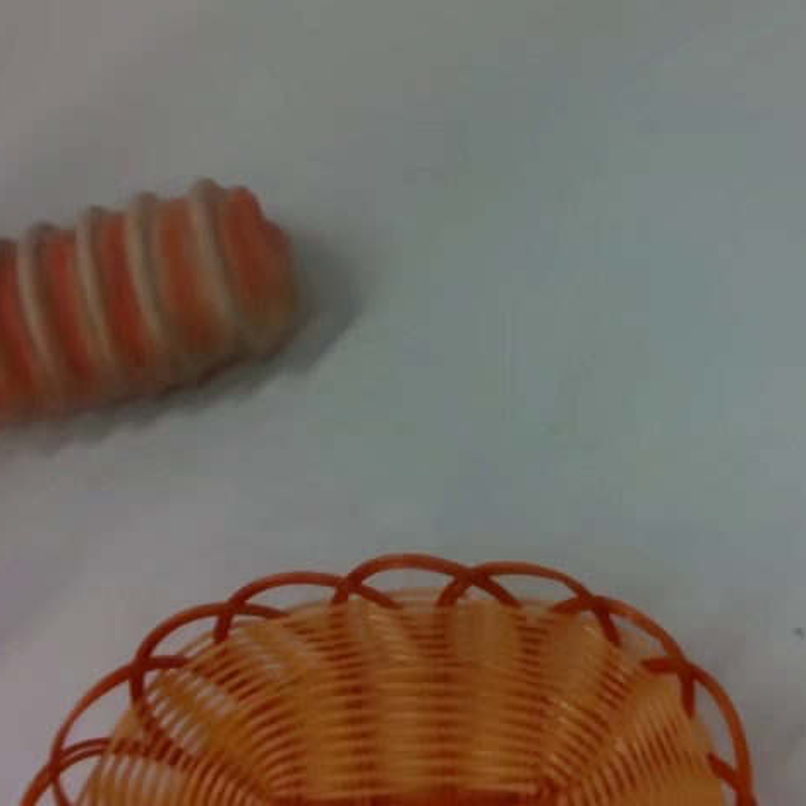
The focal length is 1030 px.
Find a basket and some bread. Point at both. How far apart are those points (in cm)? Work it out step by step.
Basket: at (407, 693), depth: about 26.0 cm
Bread: at (126, 309), depth: about 31.8 cm
Gap across the image: about 13.7 cm
Depth gap = 31.8 - 26.0 = 5.8 cm
Total distance = sqrt(gap across the image^2 + depth gap^2) = sqrt(13.7^2 + 5.8^2) = 14.9 cm
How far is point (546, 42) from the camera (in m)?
0.386
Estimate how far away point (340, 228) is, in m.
0.363
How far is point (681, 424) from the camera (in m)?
0.317
